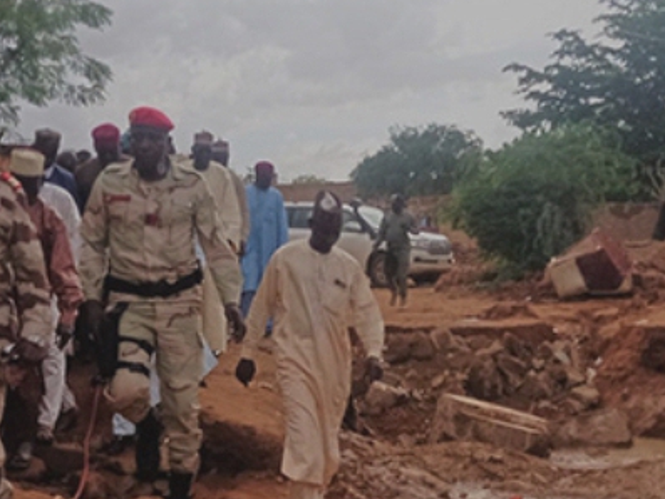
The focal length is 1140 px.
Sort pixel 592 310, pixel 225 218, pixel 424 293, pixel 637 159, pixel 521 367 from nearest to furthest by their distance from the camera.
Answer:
pixel 225 218, pixel 521 367, pixel 592 310, pixel 424 293, pixel 637 159

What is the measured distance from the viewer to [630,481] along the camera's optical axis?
9.63 meters

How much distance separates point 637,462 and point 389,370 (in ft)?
12.6

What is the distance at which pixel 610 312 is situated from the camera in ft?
53.7

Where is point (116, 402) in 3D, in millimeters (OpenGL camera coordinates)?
(-946, -671, -4967)

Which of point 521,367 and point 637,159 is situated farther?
point 637,159

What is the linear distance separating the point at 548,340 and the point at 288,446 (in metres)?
9.53

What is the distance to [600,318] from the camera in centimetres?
1605

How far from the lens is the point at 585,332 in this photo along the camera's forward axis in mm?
15231

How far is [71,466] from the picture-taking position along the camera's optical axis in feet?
20.7

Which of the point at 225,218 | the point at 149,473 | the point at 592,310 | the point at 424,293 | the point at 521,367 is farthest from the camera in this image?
the point at 424,293

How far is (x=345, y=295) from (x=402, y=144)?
44.9m

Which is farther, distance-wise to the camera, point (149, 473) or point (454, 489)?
point (454, 489)

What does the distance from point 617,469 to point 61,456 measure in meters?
5.61

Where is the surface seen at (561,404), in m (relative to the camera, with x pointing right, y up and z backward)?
(2.50, -1.69, -12.64)

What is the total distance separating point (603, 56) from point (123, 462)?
2802cm

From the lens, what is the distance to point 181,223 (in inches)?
200

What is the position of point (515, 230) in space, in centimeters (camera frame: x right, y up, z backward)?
(360, 38, -2276)

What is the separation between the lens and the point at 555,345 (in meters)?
14.3

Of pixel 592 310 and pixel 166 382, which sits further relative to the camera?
pixel 592 310

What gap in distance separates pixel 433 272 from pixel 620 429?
44.3 ft

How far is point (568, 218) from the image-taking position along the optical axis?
22765mm

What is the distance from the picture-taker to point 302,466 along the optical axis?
5684 millimetres
